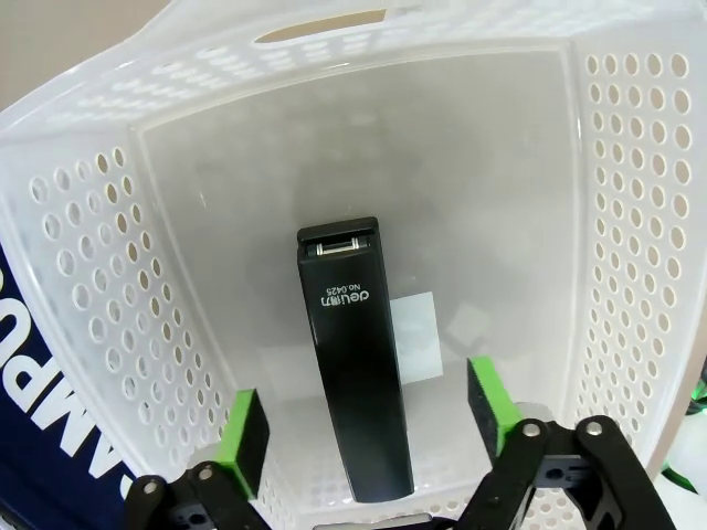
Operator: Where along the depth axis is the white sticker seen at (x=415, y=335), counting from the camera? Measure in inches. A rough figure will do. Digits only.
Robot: 7
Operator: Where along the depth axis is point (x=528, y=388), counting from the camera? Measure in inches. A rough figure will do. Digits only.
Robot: 8
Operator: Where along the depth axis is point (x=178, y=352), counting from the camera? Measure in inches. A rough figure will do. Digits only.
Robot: 6
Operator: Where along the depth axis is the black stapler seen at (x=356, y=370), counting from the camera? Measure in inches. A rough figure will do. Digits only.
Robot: 6
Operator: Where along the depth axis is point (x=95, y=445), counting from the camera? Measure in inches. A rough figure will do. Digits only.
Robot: 6
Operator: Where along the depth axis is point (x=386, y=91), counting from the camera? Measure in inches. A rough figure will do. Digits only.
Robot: 6
